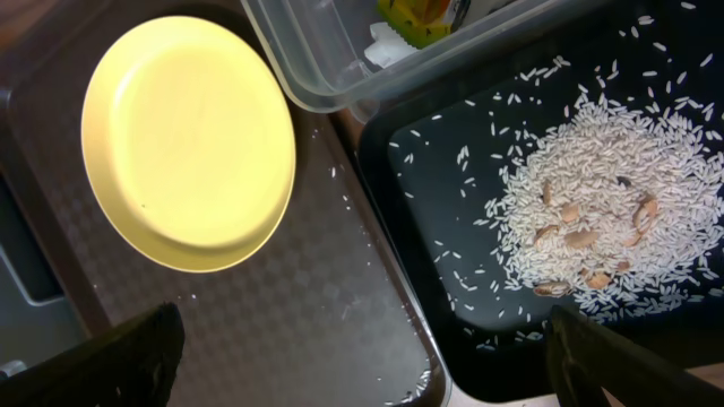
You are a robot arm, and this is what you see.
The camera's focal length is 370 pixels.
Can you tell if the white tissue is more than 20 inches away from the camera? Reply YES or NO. NO
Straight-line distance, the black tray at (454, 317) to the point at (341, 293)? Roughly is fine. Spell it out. Three inches
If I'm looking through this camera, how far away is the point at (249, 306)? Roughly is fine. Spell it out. Twelve inches
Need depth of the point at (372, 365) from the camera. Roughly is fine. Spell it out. Eleven inches
